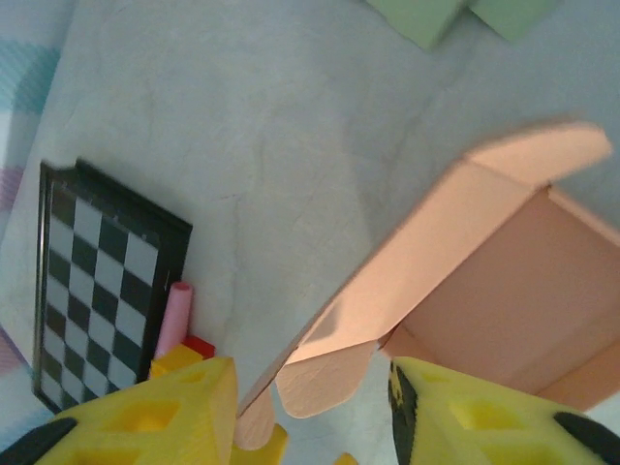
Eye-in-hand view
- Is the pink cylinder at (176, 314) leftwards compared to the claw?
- yes
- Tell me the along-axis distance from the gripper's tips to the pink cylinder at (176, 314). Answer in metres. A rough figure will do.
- 0.25 m
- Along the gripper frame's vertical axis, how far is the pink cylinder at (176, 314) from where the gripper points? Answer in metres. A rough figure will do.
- down by 0.17 m
